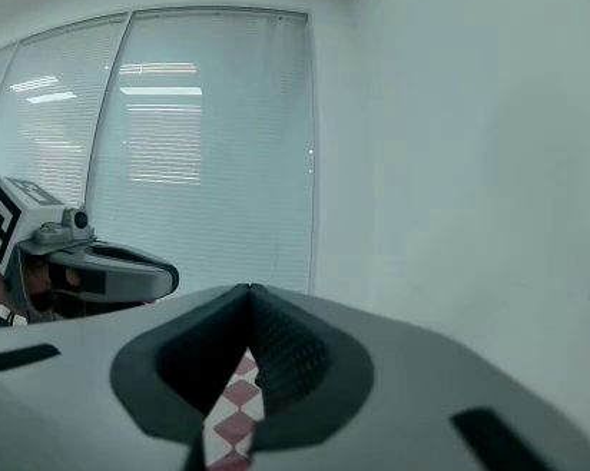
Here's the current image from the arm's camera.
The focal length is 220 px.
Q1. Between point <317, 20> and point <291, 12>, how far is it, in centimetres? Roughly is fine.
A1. ~15 cm

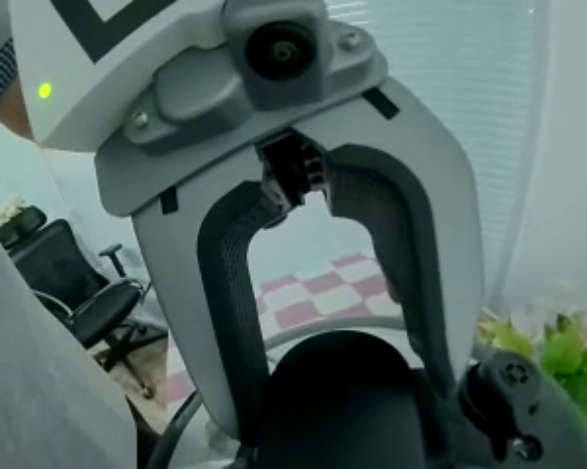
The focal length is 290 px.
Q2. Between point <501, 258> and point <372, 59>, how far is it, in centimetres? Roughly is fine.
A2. ~73 cm

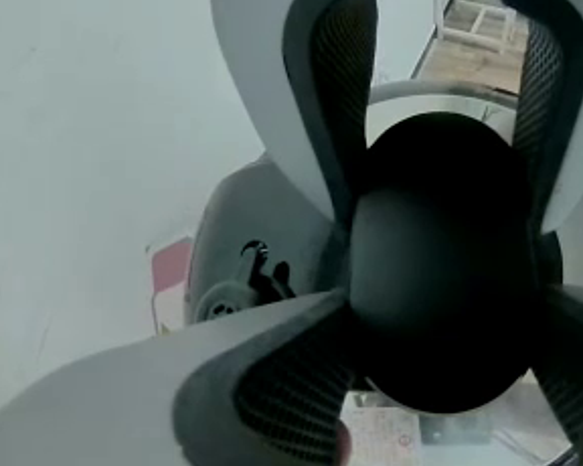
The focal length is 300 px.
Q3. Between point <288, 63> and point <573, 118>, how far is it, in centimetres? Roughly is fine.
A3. ~9 cm

